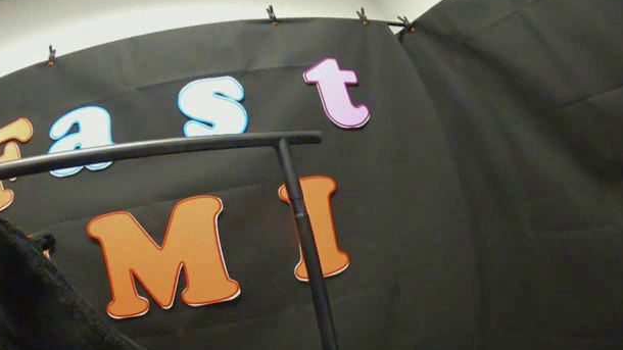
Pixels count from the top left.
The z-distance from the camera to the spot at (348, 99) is 120.5 cm.
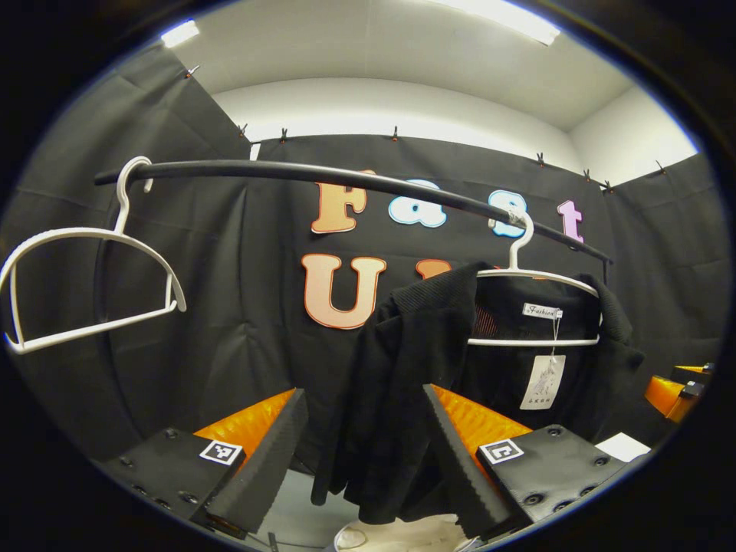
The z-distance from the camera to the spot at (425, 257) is 90.7 cm.
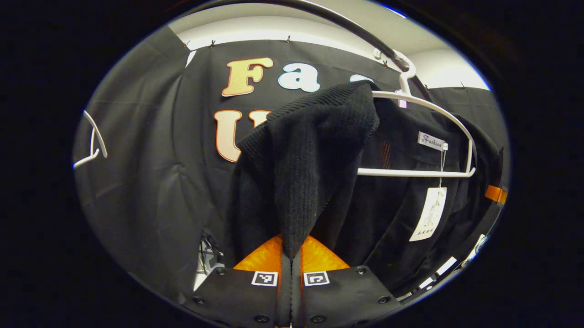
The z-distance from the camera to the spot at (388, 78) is 73.2 cm.
